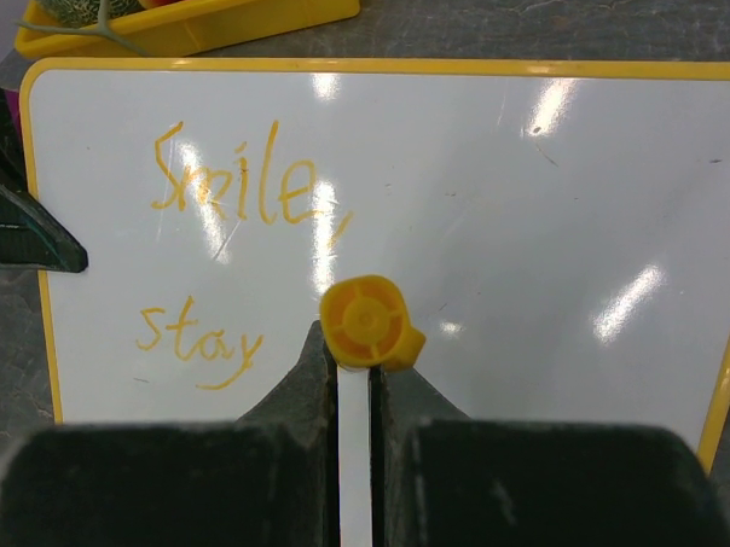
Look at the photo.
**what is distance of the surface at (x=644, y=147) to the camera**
16.8cm

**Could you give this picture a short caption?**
Robot gripper writing on a whiteboard

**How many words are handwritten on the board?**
Two words

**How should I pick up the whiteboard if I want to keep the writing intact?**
Hold it by its frame and avoid rubbing the written surface.

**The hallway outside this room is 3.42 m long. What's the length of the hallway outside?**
3.42 m

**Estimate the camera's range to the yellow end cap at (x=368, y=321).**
9.1cm

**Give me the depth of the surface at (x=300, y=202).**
21.6cm

